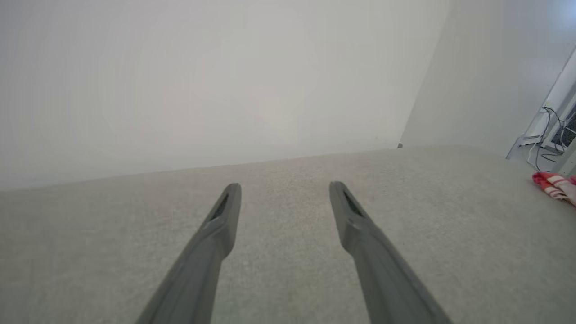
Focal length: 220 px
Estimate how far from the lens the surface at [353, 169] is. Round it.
~35 cm

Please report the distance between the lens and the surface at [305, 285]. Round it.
~17 cm

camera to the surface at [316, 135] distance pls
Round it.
~57 cm

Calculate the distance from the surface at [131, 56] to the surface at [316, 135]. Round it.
~41 cm

